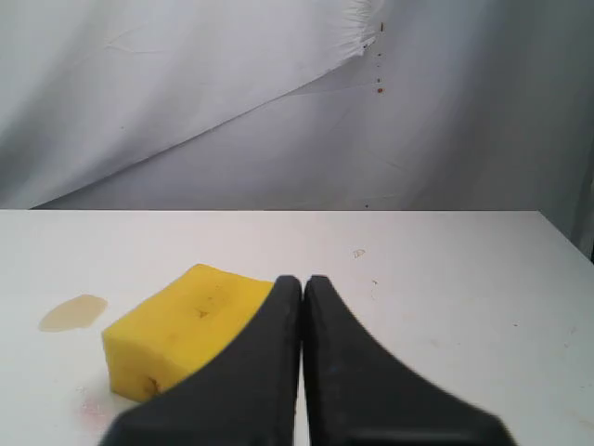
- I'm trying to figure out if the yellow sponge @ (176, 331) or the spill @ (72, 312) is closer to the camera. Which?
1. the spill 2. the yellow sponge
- 2
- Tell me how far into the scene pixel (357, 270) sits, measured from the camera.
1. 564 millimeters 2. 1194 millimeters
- 1
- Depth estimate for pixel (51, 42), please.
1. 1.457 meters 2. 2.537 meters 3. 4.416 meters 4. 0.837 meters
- 4
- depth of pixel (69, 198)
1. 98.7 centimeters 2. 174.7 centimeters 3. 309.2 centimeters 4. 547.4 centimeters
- 1
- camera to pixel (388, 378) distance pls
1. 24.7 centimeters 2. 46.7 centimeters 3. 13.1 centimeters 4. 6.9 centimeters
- 4
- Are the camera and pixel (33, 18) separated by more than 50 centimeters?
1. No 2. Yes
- 2
